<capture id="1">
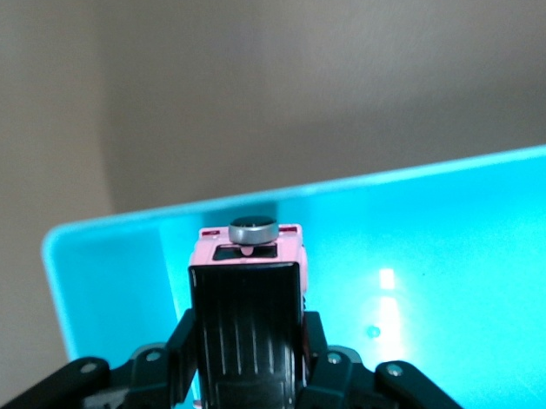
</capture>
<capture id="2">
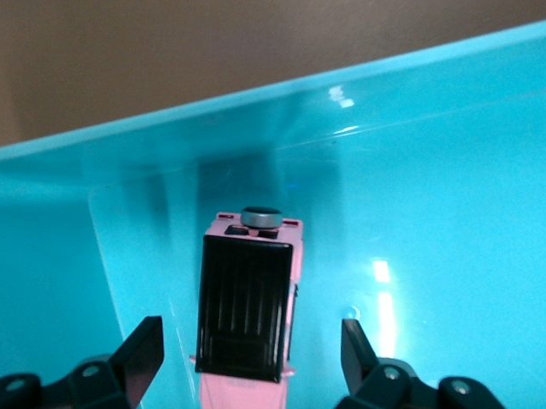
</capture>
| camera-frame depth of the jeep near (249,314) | 14.8 cm |
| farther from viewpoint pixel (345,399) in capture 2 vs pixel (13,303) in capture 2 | pixel (13,303) in capture 2 |
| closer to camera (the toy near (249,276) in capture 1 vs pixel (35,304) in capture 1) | the toy near (249,276) in capture 1 |
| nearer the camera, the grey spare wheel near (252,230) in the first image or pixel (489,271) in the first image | the grey spare wheel near (252,230) in the first image |
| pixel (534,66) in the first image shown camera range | 22.2 cm |
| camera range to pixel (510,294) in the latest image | 19.8 cm |
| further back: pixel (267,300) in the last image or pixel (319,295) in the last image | pixel (319,295) in the last image |
